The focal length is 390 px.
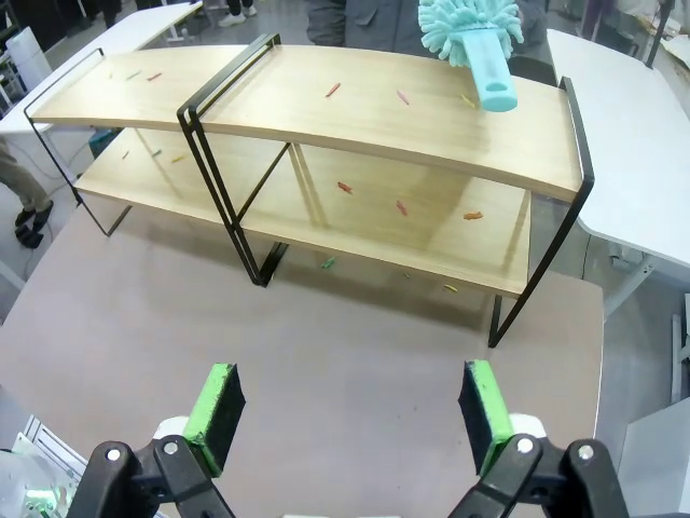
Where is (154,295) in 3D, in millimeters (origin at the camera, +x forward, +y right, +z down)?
(671, -356, 53)

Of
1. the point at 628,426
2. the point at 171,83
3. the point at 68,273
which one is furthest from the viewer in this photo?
the point at 628,426

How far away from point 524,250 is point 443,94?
0.230 meters

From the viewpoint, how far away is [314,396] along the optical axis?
55.5cm

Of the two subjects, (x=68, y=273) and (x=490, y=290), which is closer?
(x=490, y=290)

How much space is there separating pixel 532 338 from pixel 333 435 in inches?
13.55

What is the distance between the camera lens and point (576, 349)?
0.553 metres

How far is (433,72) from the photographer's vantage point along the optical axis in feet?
1.341

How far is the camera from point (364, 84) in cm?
39.9

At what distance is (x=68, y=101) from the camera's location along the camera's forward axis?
49.6 centimetres

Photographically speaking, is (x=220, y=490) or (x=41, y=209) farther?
(x=41, y=209)

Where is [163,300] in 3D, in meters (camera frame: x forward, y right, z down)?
(0.664, -0.334, 0.062)

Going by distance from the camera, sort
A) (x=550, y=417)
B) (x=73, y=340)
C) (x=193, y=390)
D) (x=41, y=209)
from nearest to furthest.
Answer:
(x=550, y=417)
(x=193, y=390)
(x=73, y=340)
(x=41, y=209)

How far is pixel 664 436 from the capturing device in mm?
805

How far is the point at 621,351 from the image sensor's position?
4.020 feet

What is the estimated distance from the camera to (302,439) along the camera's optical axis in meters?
0.521

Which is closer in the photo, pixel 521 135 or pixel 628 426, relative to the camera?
pixel 521 135

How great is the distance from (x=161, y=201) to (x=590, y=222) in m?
0.783

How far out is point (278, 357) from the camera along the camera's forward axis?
59.2 centimetres

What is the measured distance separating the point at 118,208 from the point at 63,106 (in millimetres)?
346

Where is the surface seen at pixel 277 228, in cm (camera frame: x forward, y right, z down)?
(52.7, -9.2, -5.3)

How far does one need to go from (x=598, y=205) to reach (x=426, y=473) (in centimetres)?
62.4

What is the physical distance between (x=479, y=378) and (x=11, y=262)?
2690mm
